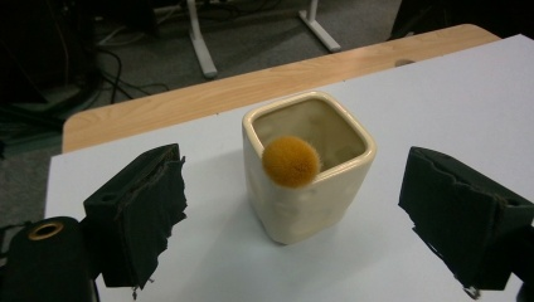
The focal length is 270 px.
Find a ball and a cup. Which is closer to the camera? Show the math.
Ball: pixel (290, 162), depth ≈ 13.1 cm
Cup: pixel (302, 208), depth ≈ 18.8 cm
Compare the depths: 13.1 < 18.8
Closer: ball
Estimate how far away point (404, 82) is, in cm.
41.2
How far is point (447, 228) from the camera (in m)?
0.076
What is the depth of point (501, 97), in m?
0.394
